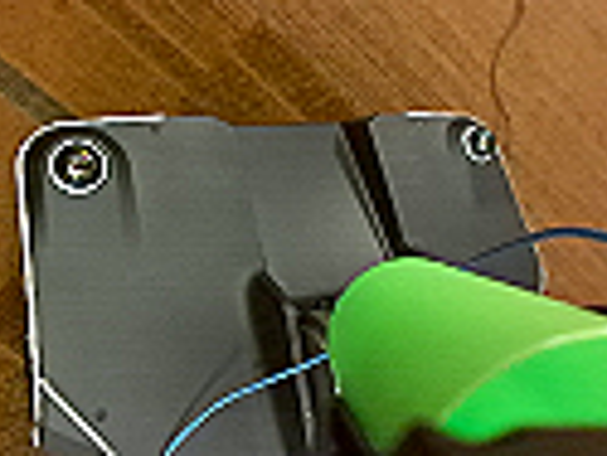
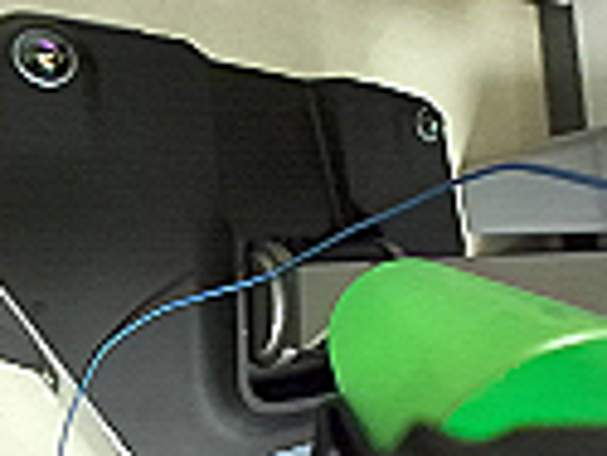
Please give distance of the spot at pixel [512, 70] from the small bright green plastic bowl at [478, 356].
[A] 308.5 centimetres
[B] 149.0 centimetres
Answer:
[B]
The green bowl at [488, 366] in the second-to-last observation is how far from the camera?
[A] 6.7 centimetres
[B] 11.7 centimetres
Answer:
[B]
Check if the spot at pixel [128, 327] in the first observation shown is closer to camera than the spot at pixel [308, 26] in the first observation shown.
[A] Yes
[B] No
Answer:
[A]
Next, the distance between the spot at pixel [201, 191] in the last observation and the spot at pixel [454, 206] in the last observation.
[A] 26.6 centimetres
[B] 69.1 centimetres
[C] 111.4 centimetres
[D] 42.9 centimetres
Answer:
[D]
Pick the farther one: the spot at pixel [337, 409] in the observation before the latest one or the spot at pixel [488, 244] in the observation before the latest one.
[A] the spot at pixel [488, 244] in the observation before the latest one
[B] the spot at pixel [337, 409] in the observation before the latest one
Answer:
[A]
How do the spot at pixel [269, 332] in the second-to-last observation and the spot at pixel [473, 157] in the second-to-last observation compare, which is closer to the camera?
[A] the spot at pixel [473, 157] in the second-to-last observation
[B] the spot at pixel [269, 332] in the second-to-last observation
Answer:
[B]
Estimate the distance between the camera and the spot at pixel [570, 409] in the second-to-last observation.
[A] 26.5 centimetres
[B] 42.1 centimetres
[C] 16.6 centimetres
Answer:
[C]
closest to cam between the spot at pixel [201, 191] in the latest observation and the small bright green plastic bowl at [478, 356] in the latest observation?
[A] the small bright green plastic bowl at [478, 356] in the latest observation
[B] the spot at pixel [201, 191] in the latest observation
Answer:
[A]
